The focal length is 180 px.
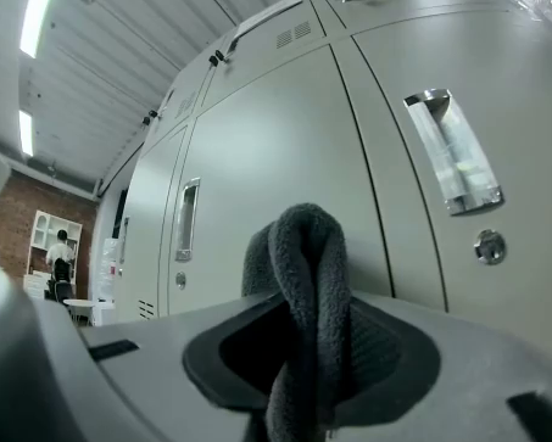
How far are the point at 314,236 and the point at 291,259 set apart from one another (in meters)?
0.018

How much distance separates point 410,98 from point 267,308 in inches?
7.27

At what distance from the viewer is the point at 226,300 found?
0.170 metres

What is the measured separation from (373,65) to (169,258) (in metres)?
0.340

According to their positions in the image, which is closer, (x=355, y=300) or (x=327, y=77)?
(x=355, y=300)

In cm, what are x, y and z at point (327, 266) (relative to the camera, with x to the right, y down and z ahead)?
(2.6, 2.4, 9.3)

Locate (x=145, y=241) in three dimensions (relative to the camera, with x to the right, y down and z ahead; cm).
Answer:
(-23.1, 4.0, 30.5)

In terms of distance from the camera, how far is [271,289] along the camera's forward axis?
0.107 metres

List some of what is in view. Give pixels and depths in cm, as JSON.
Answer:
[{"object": "dark grey fleecy cloth", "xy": [302, 283], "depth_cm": 9.2}]

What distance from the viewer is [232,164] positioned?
209 mm

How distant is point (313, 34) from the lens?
0.650 feet

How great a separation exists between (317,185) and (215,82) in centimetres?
36.3

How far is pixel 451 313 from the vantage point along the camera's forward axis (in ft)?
0.242

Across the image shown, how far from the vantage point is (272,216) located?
15.9 cm

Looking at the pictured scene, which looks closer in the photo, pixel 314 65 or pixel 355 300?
pixel 355 300

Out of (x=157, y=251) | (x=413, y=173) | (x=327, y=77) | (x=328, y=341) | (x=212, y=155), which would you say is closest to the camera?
(x=328, y=341)

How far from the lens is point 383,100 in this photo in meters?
0.121

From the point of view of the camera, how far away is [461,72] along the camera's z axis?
8.0 cm
